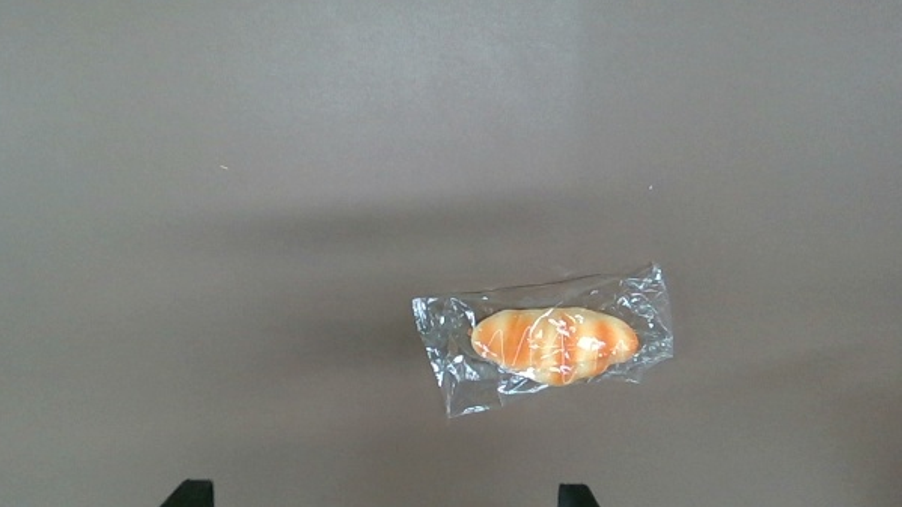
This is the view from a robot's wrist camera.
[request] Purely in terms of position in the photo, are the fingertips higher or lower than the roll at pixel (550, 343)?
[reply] lower
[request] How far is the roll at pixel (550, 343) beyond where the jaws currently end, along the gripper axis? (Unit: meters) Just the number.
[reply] 0.279
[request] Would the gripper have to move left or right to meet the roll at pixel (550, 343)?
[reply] right
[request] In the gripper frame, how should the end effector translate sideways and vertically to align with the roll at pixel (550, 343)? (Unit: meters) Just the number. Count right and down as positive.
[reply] (0.110, 0.046)
